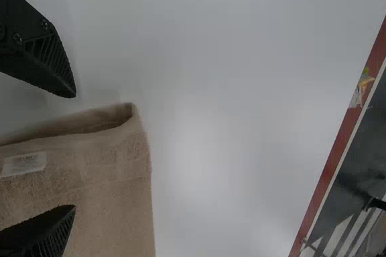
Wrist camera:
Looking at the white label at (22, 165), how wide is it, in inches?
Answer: 0.5 in
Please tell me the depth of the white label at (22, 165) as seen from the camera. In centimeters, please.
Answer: 18.0 cm
